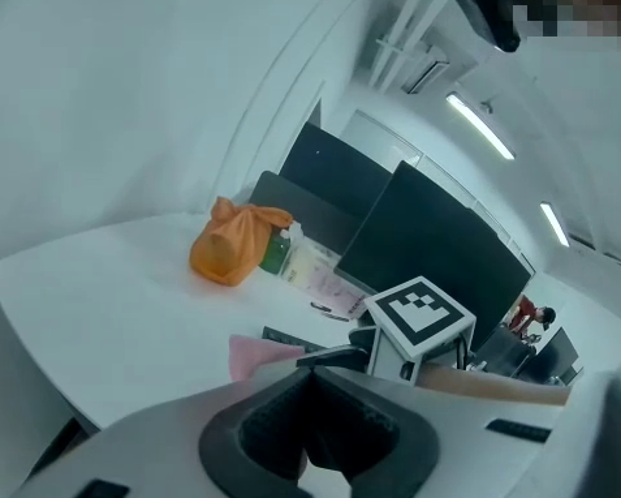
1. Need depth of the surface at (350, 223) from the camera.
The depth is 60.5 cm.
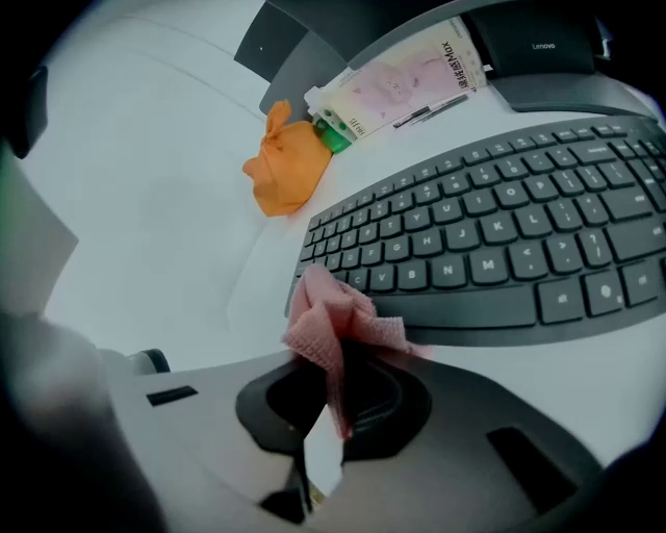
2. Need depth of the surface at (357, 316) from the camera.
The depth is 9.4 cm.
